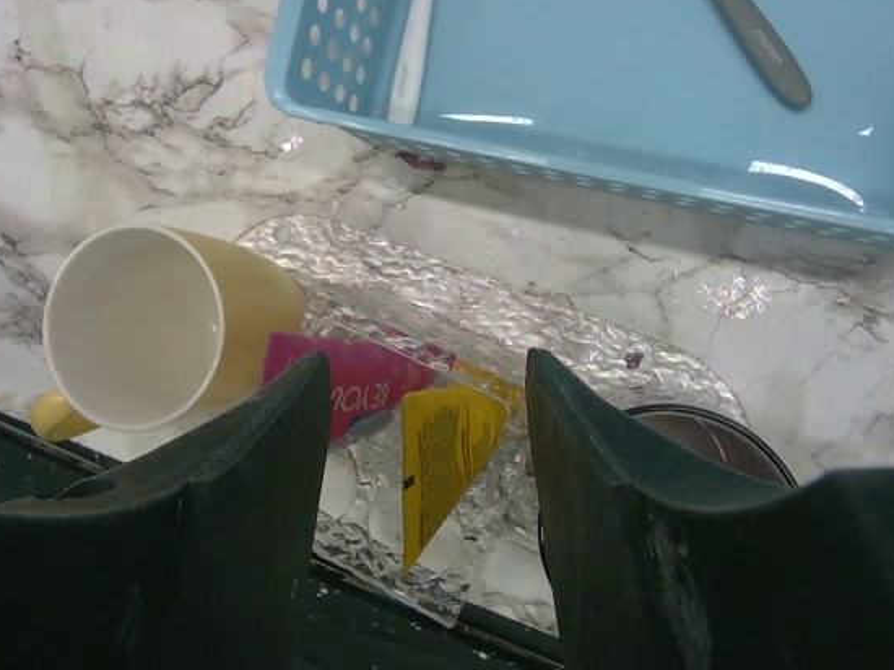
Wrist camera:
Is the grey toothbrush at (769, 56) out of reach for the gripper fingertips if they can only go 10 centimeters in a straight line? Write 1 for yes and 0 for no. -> 1
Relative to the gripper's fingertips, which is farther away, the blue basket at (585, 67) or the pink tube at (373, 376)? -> blue basket
